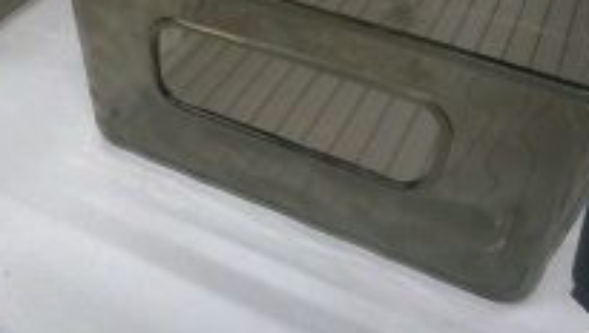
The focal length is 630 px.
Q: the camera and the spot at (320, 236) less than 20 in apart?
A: Yes
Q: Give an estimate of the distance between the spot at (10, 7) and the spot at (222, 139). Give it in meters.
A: About 0.151 m, straight-line.
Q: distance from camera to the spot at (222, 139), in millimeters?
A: Roughly 189 mm.
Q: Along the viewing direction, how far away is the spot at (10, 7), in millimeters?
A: Roughly 270 mm.
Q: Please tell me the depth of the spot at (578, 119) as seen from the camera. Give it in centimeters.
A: Roughly 13.8 cm from the viewpoint.
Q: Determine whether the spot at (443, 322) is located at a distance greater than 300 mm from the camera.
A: No
